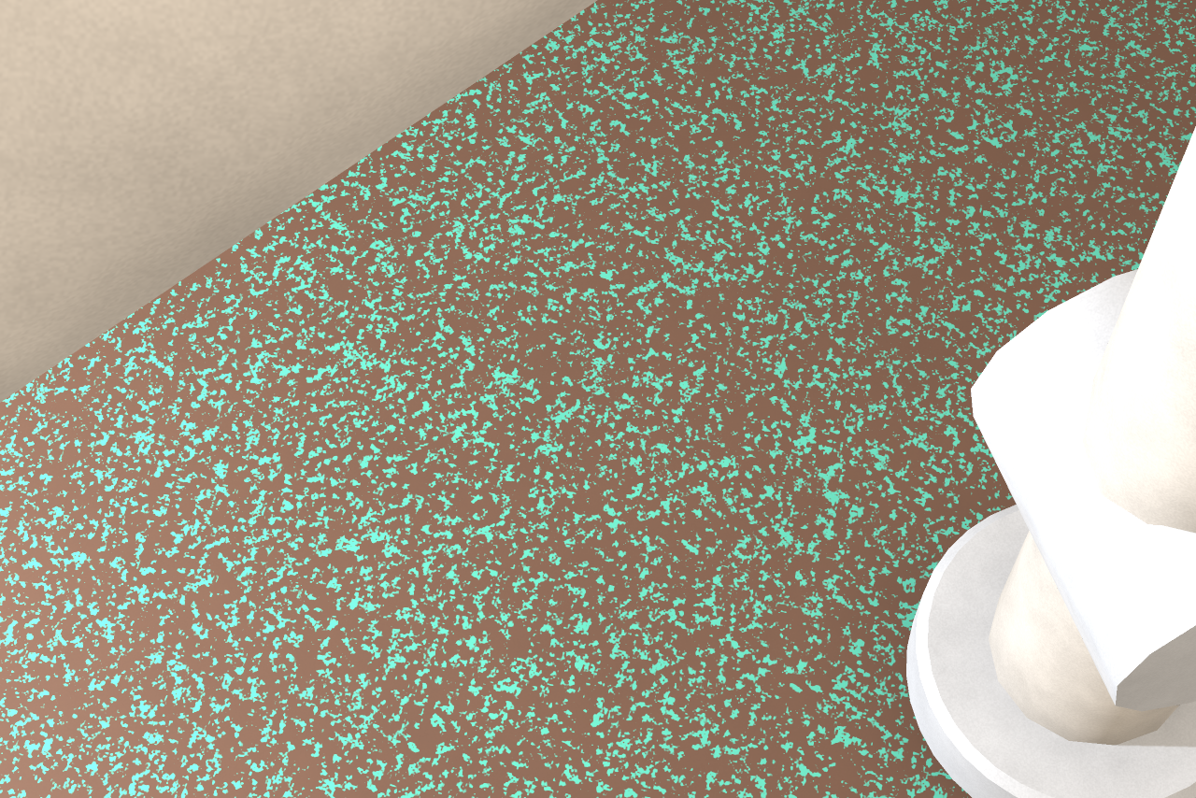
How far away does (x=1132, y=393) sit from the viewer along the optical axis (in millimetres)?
568

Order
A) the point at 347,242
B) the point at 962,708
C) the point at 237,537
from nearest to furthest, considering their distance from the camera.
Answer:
1. the point at 962,708
2. the point at 237,537
3. the point at 347,242

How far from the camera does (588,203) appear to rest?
91.0 cm

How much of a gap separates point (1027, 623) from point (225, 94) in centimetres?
53.6

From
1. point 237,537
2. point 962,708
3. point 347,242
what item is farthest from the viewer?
point 347,242

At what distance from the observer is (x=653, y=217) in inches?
35.70

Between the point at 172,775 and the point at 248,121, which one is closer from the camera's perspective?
the point at 248,121

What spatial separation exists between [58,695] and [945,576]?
0.350 m

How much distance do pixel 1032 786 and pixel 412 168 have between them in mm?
387

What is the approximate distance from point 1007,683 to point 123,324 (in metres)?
0.403

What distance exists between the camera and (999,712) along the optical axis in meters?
0.759

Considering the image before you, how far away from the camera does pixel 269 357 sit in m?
0.872

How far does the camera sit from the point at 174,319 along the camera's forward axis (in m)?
0.881

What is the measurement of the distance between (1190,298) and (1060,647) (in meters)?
0.217

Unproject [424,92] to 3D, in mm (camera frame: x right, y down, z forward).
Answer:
(-21, -37, 244)

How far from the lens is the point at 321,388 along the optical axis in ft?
2.838

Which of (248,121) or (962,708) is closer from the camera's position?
(248,121)

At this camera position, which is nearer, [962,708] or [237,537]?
[962,708]

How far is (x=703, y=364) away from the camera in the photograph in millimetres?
871

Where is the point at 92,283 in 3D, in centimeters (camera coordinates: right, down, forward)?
(-6.0, -1.4, 24.2)

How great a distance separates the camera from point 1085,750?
752mm

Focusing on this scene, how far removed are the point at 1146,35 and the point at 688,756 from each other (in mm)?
417

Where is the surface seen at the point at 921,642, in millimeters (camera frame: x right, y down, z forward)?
(123, 93, 775)
